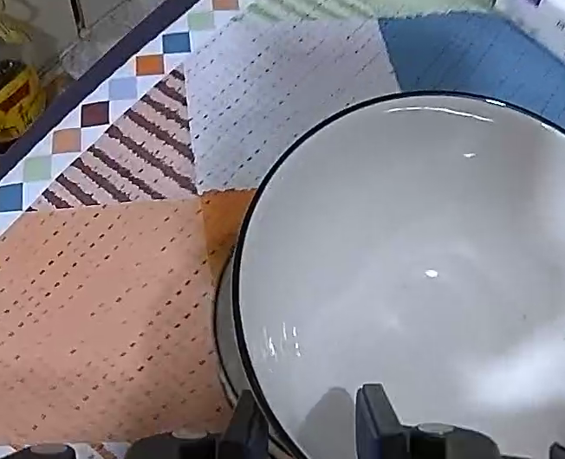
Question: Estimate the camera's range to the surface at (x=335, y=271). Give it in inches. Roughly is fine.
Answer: Depth: 7 in.

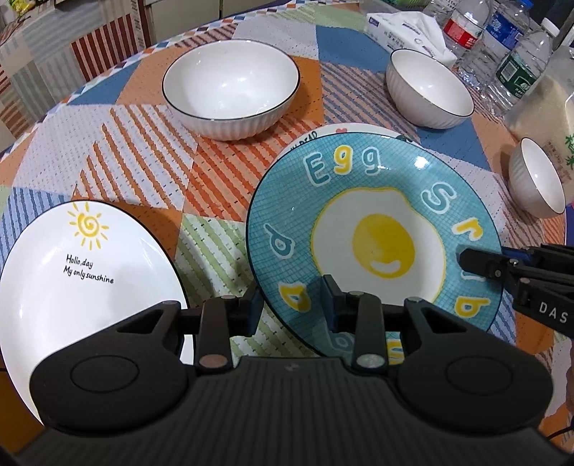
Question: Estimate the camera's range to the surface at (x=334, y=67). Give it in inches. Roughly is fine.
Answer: Depth: 12 in.

